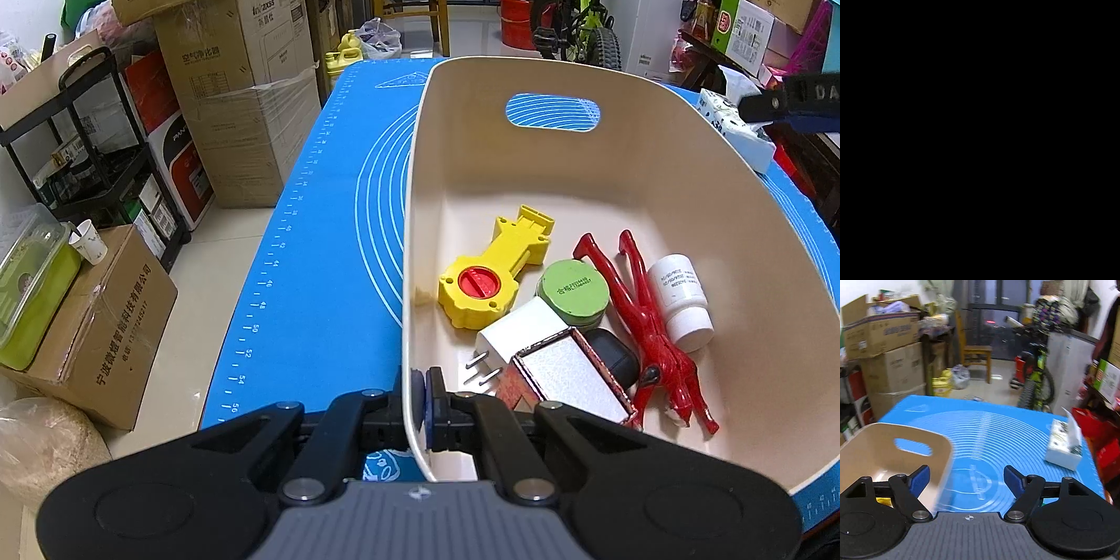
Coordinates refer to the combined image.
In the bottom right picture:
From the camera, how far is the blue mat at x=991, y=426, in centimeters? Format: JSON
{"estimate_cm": 47.2}
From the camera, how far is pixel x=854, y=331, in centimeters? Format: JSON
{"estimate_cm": 55.6}
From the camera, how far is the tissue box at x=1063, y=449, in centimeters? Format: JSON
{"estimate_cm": 33.0}
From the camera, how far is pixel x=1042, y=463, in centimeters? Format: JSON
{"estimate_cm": 36.0}
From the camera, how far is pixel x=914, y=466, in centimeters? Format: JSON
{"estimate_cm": 29.6}
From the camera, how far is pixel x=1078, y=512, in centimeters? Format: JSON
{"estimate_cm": 5.0}
